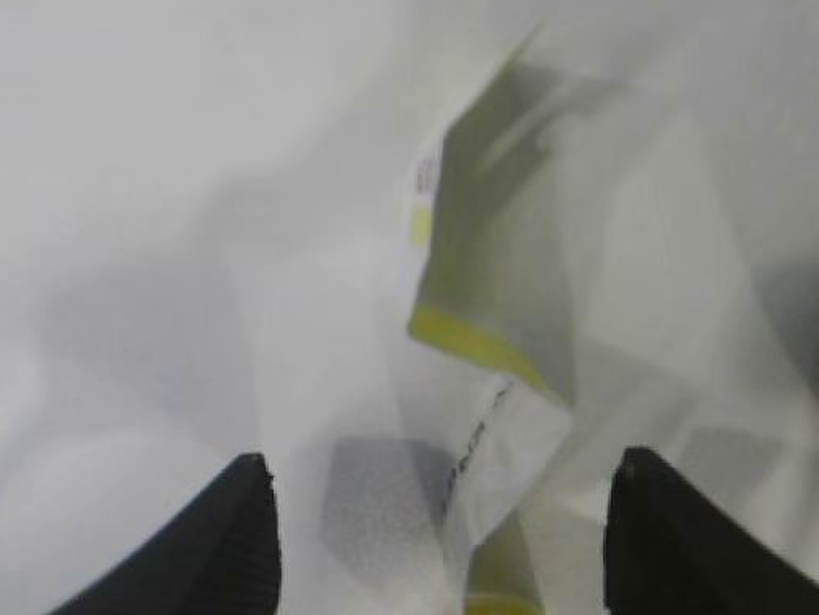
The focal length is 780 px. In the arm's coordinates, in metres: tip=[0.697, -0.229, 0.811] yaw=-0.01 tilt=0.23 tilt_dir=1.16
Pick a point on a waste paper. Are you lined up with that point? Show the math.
Waste paper: at (493, 438)
Where the gripper would land: (429, 437)
Gap right in the image ≈ 0.011 m
Gap up in the image ≈ 0.000 m
Image right, in the arm's axes = (cos(yaw), sin(yaw)) = (cos(-0.01), sin(-0.01)) = (1.000, -0.010)
Image up, in the arm's axes = (-sin(yaw), cos(yaw)) = (0.010, 1.000)
Move = gap right × image right + gap up × image up = 0.011 × (1.000, -0.010) + 0.000 × (0.010, 1.000) = (0.011, 0.000) m
Target = tip + move = (0.697, -0.229) + (0.011, 0.000) = (0.708, -0.229) m
Distance to move = √(0.011² + 0.000²) = 0.011 m
Lined up (within 0.02 m)? 0.011 < 0.02, so yes
